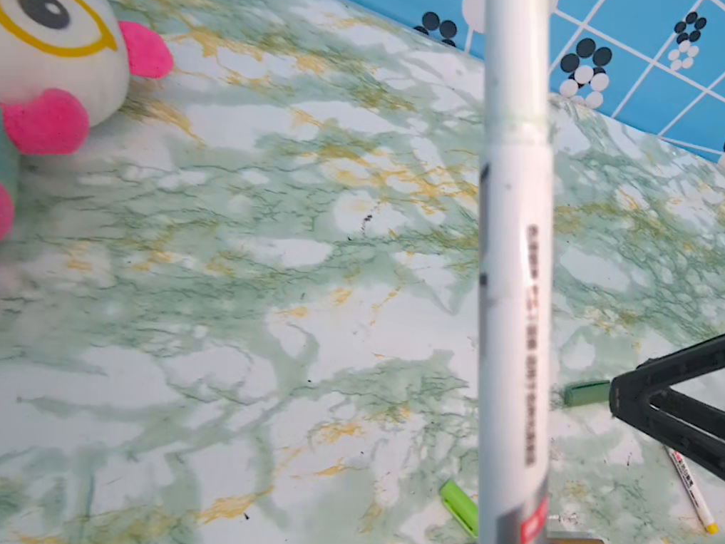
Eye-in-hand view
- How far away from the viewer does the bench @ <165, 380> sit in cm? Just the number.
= 32.1
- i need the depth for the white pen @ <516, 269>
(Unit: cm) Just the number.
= 6.3
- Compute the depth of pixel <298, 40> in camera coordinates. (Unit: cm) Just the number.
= 49.0
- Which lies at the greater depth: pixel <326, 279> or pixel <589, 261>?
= pixel <589, 261>
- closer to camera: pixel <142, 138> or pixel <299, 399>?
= pixel <299, 399>
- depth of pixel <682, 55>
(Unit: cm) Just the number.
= 53.1
